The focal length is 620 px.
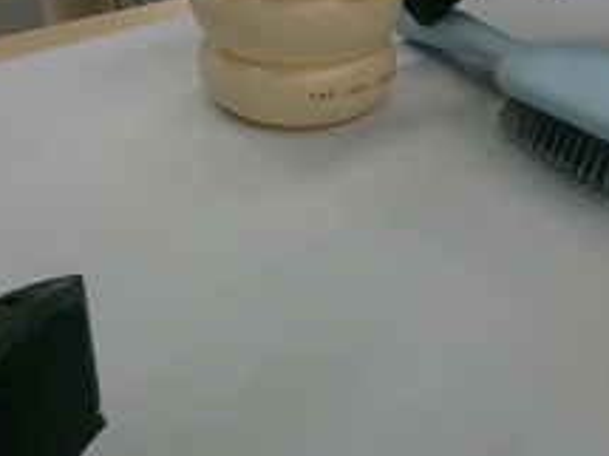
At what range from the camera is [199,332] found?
20.4 centimetres

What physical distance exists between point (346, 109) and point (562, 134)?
0.334 feet

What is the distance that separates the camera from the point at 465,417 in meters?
0.18

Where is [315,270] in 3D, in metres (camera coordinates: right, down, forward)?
(0.005, 0.016, 0.228)

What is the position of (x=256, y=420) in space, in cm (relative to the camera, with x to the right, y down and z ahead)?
(-1.4, 5.6, 17.7)

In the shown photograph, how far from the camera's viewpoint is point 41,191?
0.27 meters

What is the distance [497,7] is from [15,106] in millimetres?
340

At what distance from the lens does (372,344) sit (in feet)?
0.66

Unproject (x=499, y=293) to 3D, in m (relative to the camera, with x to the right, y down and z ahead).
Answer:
(0.071, 0.024, 0.219)

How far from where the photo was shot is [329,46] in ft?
0.91

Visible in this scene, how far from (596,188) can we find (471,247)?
7.8 centimetres

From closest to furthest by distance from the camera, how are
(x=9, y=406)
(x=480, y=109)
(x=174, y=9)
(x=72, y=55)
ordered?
(x=9, y=406) < (x=480, y=109) < (x=72, y=55) < (x=174, y=9)

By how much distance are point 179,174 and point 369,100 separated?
0.10 metres

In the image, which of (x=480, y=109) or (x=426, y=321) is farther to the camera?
(x=480, y=109)

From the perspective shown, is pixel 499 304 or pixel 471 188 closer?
pixel 499 304

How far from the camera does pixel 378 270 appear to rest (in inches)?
8.98

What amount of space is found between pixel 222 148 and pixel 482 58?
0.521 feet

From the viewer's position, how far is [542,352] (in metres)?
0.20

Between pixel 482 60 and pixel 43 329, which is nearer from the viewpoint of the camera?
pixel 43 329

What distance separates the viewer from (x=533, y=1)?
47.4cm

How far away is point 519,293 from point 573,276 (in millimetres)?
25

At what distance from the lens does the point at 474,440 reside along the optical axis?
171 mm

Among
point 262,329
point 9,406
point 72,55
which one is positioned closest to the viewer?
point 9,406
